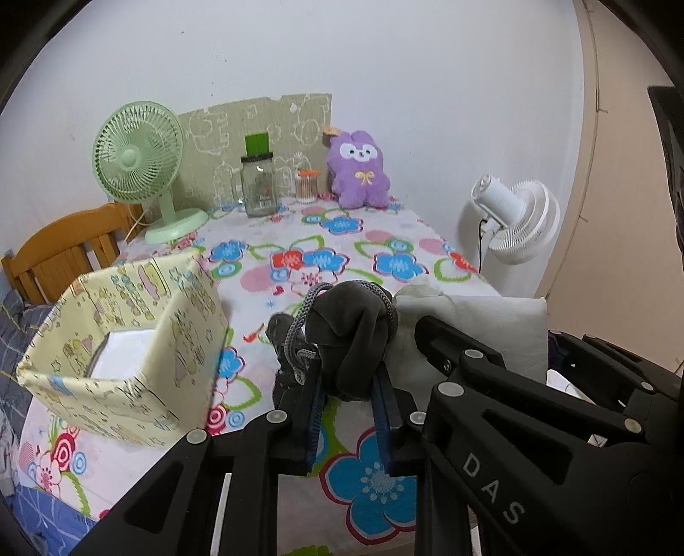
[INFO] lens-to-flowered tablecloth located at <342, 256> distance: 40.2 centimeters
[INFO] closer to viewer the spot at pixel <188, 255> vs the green fan located at <140, 162>: The spot at pixel <188, 255>
[INFO] Distance (the green fan located at <140, 162>, the swab jar located at <307, 186>): 39.1 centimeters
[INFO] measured depth of the dark grey drawstring pouch located at <355, 329>: 10.7 centimeters
[INFO] dist the yellow patterned open box located at <128, 341> to the spot at pixel <359, 249>: 36.8 centimeters
[INFO] d(the spot at pixel <120, 278>, the flowered tablecloth located at <342, 256>): 31.4 centimeters
[INFO] the purple plush toy located at <359, 170> rearward offset from the spot at pixel <359, 249>: 12.6 centimeters
